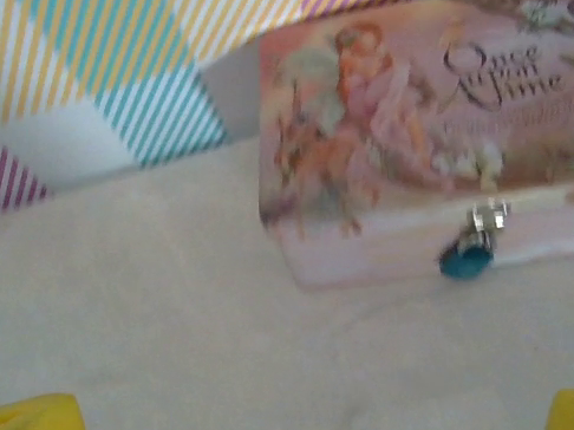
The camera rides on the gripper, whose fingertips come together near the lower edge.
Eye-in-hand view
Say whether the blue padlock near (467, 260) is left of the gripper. no
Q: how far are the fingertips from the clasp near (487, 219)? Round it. 7 inches
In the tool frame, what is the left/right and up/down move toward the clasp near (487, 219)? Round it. 4 inches to the right; 1 inch down
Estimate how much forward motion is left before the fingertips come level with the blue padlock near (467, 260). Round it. 7 inches
